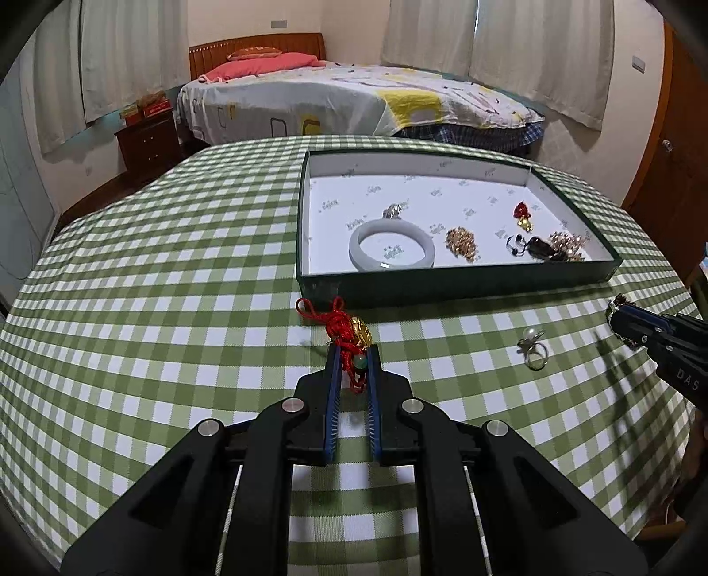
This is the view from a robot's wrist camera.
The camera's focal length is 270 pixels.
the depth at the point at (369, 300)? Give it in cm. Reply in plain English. Along the camera's viewing axis, the point at (369, 300) is 17.7 cm out.
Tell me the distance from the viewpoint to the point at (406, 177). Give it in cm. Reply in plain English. The point at (406, 177) has a depth from the camera of 32.0 cm.
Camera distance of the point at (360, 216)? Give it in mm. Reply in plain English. The estimated depth of the point at (360, 216) from the camera is 256 mm.
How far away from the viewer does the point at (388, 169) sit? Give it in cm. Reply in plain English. Seen from the camera, the point at (388, 169) lies at a depth of 31.8 cm.
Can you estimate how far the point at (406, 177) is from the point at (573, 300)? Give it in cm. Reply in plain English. Measured point to point, the point at (573, 300) and the point at (406, 177) are 24.1 cm apart.
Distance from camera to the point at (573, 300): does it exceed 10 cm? yes
